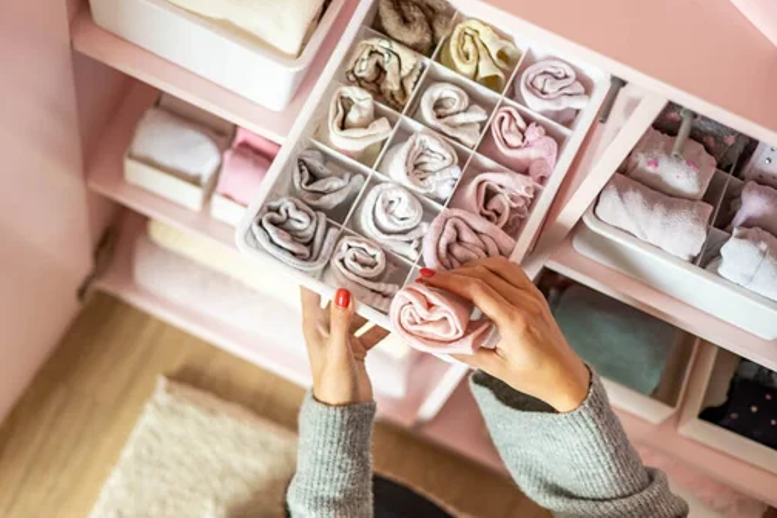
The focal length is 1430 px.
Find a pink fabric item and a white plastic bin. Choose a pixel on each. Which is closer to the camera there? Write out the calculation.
Pink fabric item: at (440, 321), depth ≈ 114.3 cm
White plastic bin: at (202, 34), depth ≈ 125.8 cm
Depths: 114.3 < 125.8
Answer: pink fabric item
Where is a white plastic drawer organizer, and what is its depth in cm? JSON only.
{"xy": [386, 159], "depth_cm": 126.9}
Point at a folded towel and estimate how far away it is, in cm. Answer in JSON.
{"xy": [614, 336], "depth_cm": 151.1}
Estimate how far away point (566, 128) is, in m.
1.26
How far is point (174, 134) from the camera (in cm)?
148.1
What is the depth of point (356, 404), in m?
1.29
